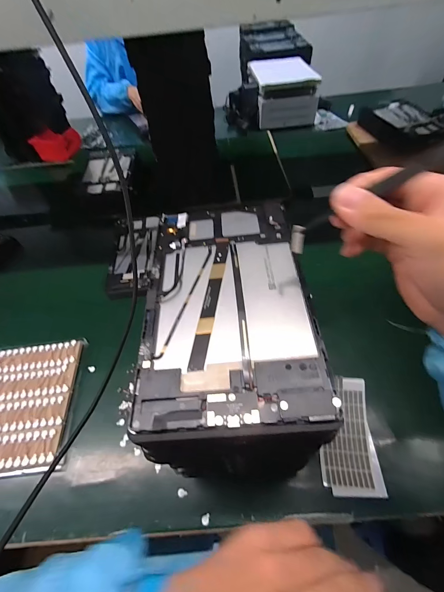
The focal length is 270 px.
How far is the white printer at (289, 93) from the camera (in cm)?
102.0
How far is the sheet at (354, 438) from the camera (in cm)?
38.9
